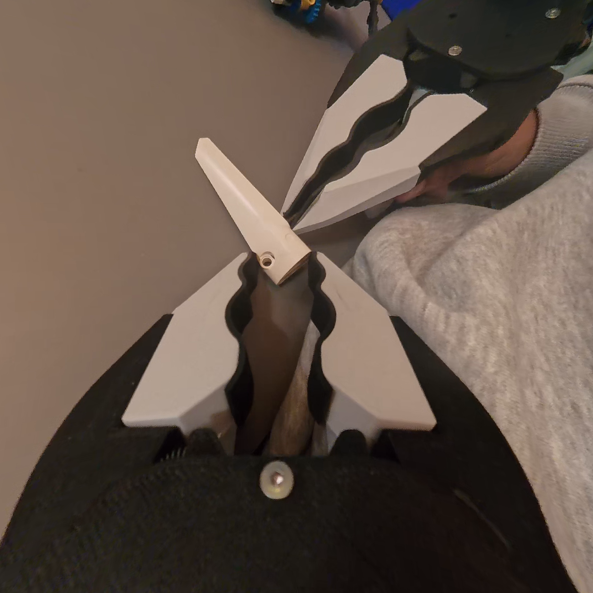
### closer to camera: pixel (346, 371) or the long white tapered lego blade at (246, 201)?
Should be pixel (346, 371).

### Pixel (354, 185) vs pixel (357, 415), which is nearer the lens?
Going with pixel (357, 415).

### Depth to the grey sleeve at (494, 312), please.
Roughly 10.5 cm from the viewpoint.

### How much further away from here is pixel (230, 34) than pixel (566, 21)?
Roughly 5.8 cm.

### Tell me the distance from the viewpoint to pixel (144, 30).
15.0 cm or so.

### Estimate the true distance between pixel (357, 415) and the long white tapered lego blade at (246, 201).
Roughly 11.6 cm in a straight line.

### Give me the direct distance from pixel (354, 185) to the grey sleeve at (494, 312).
About 7.8 cm apart.

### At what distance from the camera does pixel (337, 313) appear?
9.5 cm, roughly.

